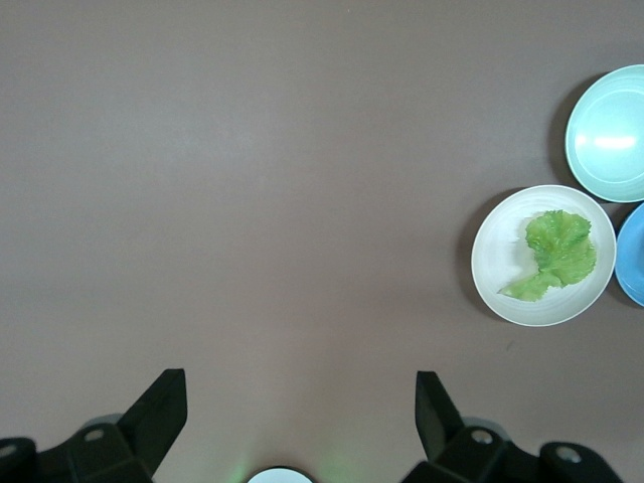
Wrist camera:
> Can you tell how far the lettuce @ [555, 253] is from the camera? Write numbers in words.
Sixty-one centimetres.
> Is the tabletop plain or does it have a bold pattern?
The tabletop is plain, with no bold pattern.
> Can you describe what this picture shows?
Black gripper parts reach in from the bottom edge over a plain greyish surface, with a leafy green item on a white dish and two blue-toned dishes at the right.
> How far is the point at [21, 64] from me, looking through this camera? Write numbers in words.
Fifty-nine centimetres.
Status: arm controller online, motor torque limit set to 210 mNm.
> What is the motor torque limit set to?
The motor torque limit is set to 210 mNm.
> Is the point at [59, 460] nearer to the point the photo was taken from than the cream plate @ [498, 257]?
Yep.
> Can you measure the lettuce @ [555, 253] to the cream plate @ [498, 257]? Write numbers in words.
Nine centimetres.
